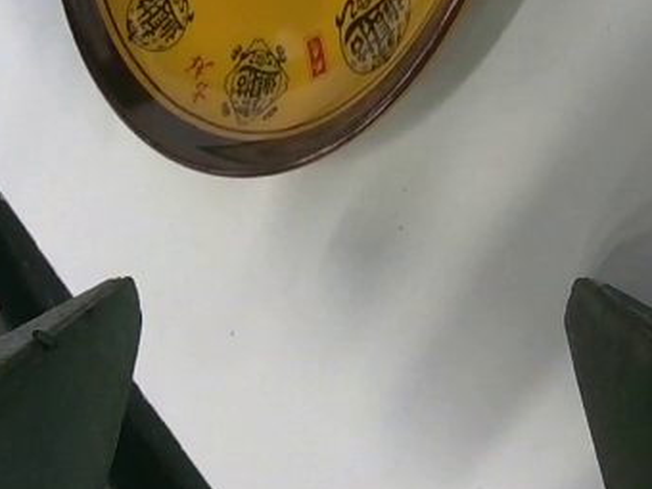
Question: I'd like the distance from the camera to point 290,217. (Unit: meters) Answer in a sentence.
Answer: From where the picture was taken, point 290,217 is about 0.200 m away.

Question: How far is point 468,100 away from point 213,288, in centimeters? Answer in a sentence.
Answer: The direct distance between point 468,100 and point 213,288 works out to 10.0 cm.

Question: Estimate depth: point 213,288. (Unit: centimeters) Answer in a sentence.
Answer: The camera is separated from point 213,288 by 22.4 cm.

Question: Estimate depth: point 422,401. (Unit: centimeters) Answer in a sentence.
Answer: Relative to the camera, point 422,401 sits at a depth of 18.1 cm.

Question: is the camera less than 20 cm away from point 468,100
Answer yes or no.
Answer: yes

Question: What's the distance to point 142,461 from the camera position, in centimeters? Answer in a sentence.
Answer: Along the camera's viewing axis, point 142,461 is 27.0 cm out.

